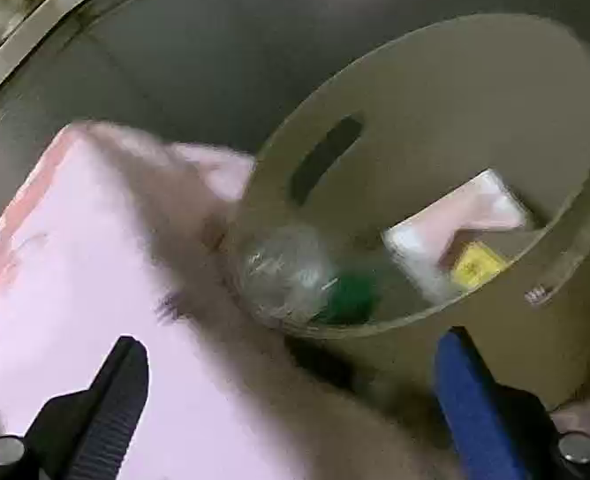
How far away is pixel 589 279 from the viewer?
232 millimetres

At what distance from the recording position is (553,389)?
290 millimetres

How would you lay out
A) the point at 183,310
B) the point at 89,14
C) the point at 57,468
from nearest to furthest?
the point at 57,468
the point at 183,310
the point at 89,14

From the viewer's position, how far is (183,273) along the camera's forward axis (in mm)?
261

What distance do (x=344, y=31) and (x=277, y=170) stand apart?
0.251 metres

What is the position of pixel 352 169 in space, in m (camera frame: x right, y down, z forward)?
(0.040, -0.048, 0.370)

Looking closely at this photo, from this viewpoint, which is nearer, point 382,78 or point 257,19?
point 382,78

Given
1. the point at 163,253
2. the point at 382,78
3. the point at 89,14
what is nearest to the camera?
the point at 163,253

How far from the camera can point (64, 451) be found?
0.078 metres

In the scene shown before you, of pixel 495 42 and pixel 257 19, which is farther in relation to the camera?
pixel 257 19

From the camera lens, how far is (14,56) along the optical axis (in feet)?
2.475

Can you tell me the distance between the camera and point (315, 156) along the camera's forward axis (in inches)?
13.96

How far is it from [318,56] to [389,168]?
10.13 inches

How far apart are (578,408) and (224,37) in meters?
0.563

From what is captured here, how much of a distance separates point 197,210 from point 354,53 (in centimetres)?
23.1

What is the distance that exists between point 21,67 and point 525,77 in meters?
0.780

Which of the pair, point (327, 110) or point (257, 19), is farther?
point (257, 19)

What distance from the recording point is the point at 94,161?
41.4 cm

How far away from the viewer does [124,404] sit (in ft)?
0.335

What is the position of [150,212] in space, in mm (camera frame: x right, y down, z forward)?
(-91, -17, 334)

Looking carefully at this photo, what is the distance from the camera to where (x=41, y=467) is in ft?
0.244

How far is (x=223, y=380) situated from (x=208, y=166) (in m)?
0.408

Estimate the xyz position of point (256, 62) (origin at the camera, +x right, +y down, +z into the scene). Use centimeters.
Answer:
(-4.8, -22.1, 65.1)
